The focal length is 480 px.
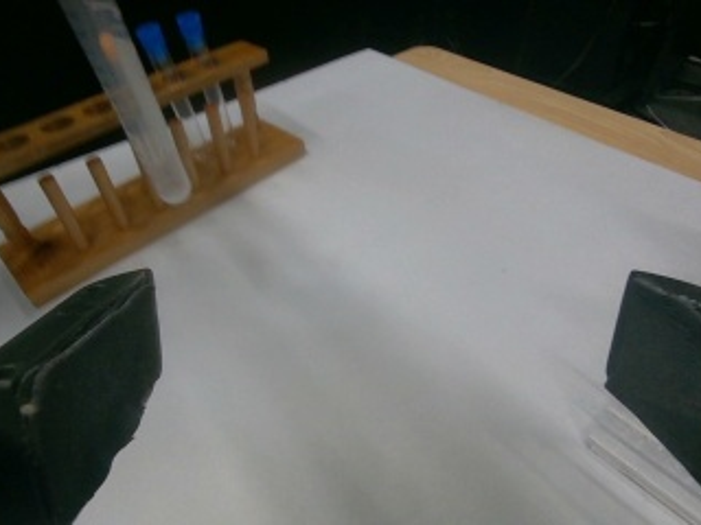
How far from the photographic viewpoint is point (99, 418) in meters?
0.067

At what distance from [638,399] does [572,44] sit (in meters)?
1.554

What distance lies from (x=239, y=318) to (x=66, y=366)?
235 mm

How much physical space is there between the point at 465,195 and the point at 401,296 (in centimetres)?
11.4

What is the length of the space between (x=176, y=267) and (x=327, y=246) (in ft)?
0.348

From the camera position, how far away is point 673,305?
0.245 feet

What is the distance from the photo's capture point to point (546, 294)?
294mm

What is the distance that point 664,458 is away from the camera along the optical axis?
0.214 m

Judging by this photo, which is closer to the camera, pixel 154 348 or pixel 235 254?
pixel 154 348

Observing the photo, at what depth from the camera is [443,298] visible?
0.296 m

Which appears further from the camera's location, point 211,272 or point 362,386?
point 211,272

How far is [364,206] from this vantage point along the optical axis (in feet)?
1.195

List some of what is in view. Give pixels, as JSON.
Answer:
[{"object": "wooden rack", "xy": [117, 182]}]

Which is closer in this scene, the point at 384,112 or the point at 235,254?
the point at 235,254

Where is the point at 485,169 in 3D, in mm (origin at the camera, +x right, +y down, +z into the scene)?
(109, -76, 391)

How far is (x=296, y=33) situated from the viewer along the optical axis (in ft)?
3.870

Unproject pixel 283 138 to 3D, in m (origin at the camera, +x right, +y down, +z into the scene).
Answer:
(-0.058, -0.108, 0.414)

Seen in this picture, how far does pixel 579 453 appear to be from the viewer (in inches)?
8.83
